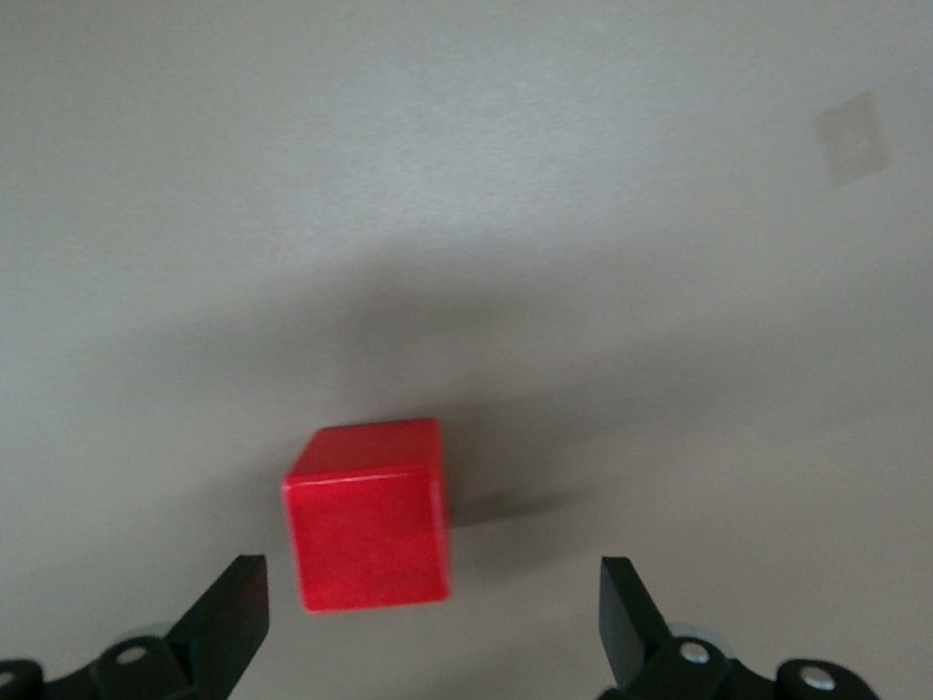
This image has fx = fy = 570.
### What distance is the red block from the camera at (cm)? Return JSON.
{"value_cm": 19.0}

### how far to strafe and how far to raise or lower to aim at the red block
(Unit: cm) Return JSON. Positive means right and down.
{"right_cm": -2.5, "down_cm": -1.6}

